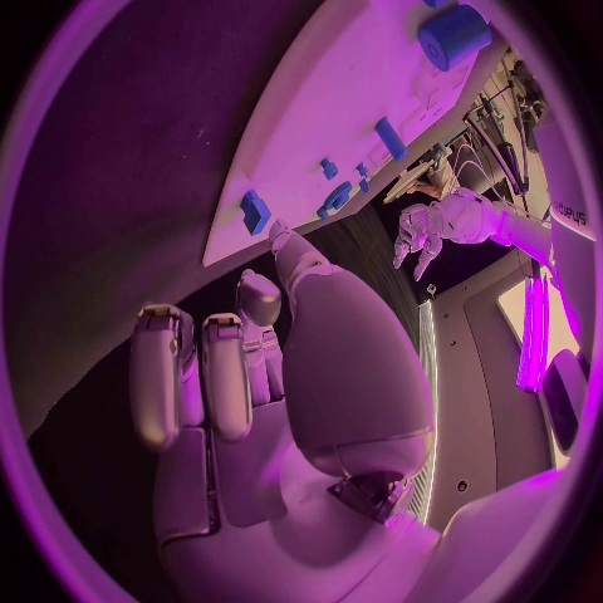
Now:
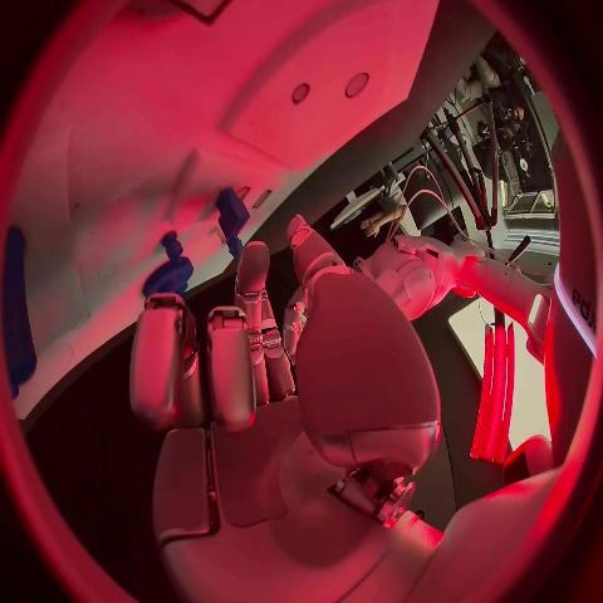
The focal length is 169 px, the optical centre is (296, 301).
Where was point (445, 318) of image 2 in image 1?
[495, 297]
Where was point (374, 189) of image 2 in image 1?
[424, 163]
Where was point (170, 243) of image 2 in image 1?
[359, 170]
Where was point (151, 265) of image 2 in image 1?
[341, 181]
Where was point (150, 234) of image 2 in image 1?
[358, 161]
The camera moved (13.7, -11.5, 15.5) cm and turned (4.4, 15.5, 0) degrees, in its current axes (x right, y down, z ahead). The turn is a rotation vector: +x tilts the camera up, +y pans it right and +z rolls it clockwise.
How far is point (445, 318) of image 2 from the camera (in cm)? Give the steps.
In image 1: (495, 297)
Lens distortion: too large to triangulate
Depth by eye ≈ 176.6 cm
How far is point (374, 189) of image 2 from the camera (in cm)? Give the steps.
In image 1: (424, 163)
Lens distortion: too large to triangulate
Depth by eye ≈ 124.5 cm
